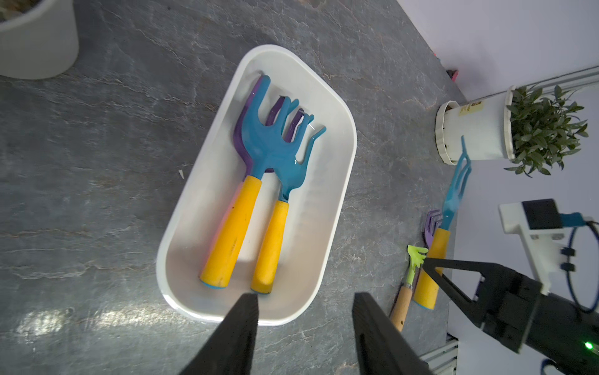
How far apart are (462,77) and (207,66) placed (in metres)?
0.74

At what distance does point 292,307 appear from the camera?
0.735 ft

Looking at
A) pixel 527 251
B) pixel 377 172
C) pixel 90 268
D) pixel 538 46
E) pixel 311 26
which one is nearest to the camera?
pixel 90 268

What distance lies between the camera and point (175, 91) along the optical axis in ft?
0.70

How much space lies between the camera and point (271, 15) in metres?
0.28

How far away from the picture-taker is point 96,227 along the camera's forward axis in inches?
7.06

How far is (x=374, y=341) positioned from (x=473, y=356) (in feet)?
2.76

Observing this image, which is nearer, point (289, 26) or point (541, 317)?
point (541, 317)

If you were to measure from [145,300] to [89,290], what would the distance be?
0.04 meters

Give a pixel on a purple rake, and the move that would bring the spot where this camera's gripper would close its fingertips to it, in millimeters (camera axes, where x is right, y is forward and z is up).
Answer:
(237,130), offset (-67, 124, 104)

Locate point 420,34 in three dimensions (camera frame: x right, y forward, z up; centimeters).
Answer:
(28.8, 51.0, 34.1)

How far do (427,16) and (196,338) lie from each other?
2.335 ft

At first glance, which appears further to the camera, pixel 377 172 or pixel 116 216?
pixel 377 172

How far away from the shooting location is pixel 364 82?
38.4 centimetres

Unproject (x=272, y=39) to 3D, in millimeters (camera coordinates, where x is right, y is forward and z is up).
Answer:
(-39, 276, 178)

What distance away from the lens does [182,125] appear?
0.711 ft

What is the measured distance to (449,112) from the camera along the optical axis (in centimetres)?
55.0

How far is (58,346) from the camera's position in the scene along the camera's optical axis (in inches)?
6.57

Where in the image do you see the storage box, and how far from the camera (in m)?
(200, 194), 0.224 m
